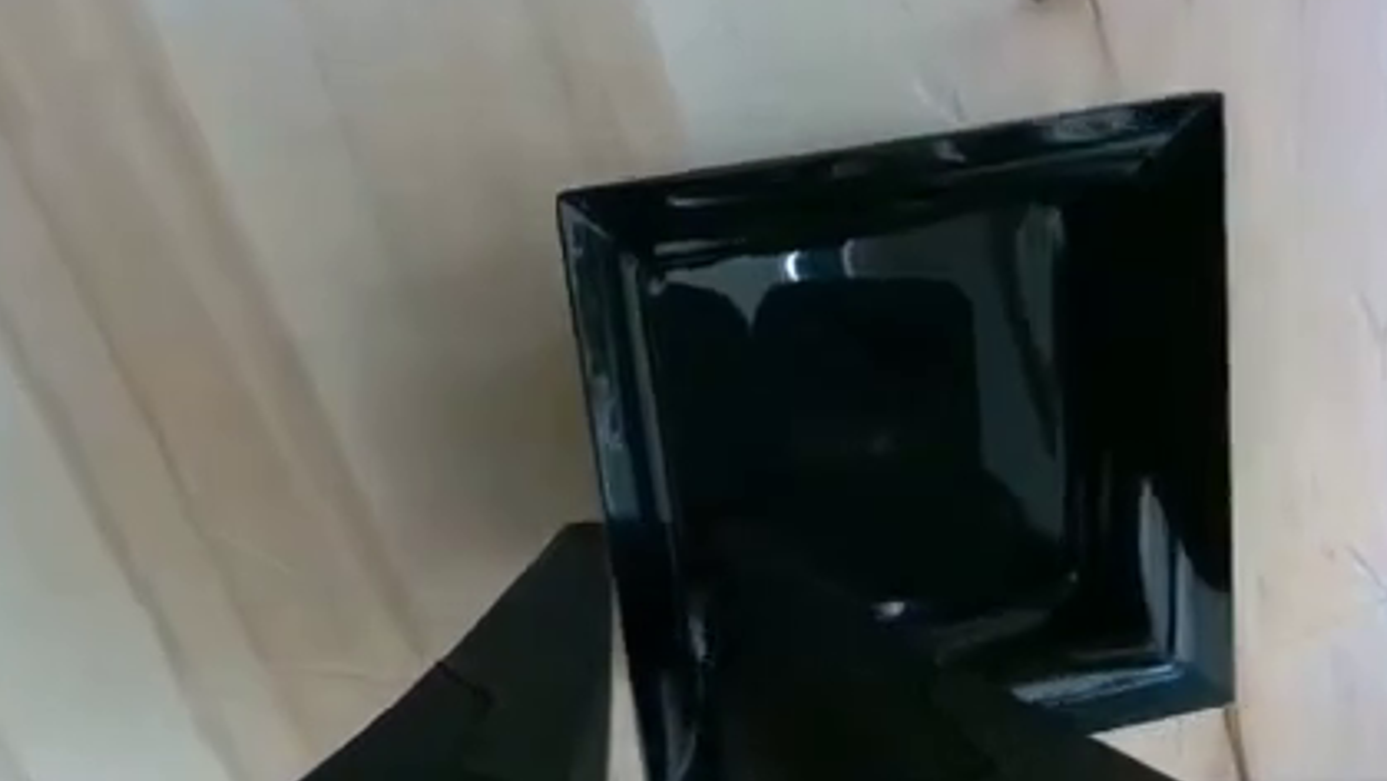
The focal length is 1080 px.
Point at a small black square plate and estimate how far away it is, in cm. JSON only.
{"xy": [902, 325], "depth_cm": 10.2}
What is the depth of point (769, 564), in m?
0.10
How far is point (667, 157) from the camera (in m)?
0.10
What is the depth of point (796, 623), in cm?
8.3
